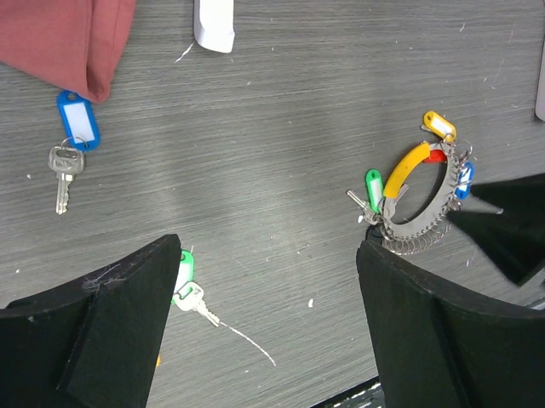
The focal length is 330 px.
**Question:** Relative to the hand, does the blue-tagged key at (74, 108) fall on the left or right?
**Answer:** Left, judging by the image.

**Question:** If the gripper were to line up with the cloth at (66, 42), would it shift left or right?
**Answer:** Left, I think.

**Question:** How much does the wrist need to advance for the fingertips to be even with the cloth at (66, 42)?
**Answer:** Close to 15.0 cm.

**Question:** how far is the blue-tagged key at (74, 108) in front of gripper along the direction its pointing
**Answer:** Looks like 13.6 cm.

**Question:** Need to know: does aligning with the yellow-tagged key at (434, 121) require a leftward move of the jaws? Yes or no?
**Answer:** No.

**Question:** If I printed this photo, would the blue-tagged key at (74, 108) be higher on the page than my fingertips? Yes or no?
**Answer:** Yes.

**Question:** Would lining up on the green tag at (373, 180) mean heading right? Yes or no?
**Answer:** Yes.

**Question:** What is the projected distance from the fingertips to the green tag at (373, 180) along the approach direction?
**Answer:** About 17.1 cm.

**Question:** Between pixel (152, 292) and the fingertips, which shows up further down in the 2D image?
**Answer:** In the 2D image, pixel (152, 292) appears further down.

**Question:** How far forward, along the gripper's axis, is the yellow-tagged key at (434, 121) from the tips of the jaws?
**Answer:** 24.2 cm in the pointing direction.

